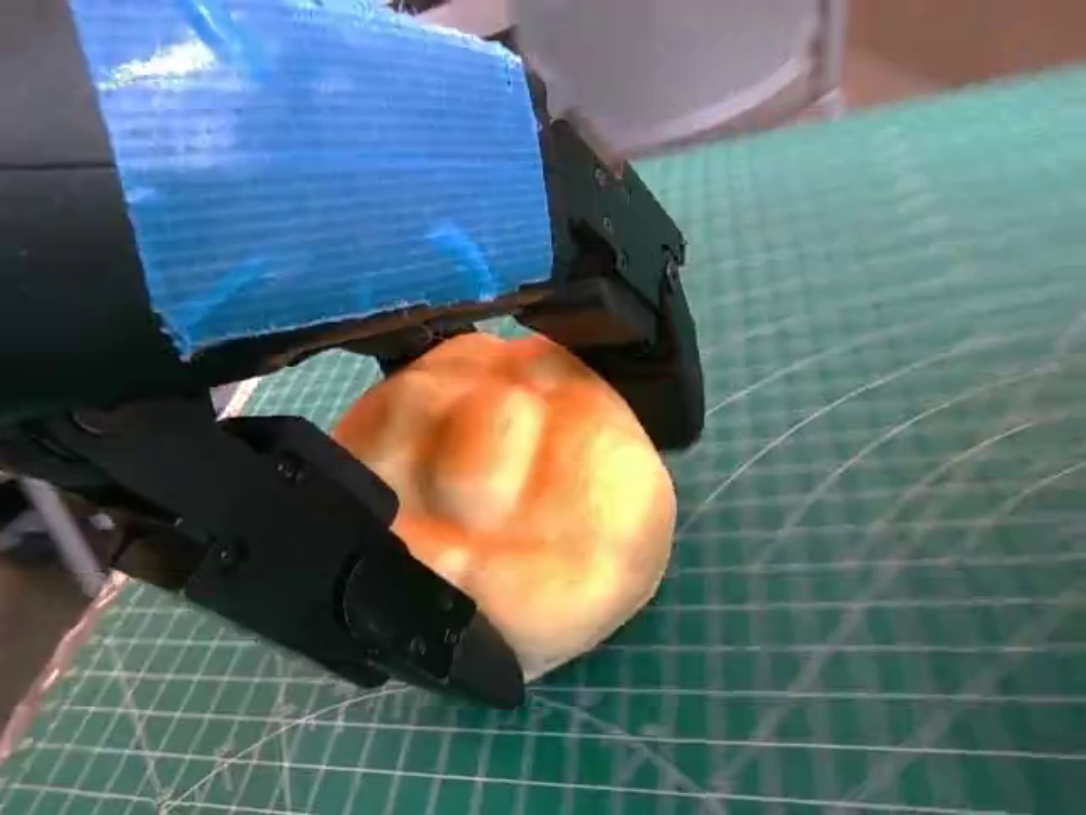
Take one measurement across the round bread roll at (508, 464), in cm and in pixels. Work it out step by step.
Real span ≈ 7.0 cm
Opposite edges: (424, 355), (628, 618)
Span in the image = √((628 - 424)² + (618 - 355)²) = 333 px
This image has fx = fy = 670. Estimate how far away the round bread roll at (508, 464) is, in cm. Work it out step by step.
Depth = focal length · real span / span in the image = 670 · 7.0 / 333 = 14.1 cm
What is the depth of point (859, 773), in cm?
11.8
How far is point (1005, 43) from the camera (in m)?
1.695
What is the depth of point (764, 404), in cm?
18.8
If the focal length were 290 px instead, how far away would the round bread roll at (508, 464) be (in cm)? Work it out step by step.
Depth = focal length · real span / span in the image = 290 · 7.0 / 333 = 6.1 cm
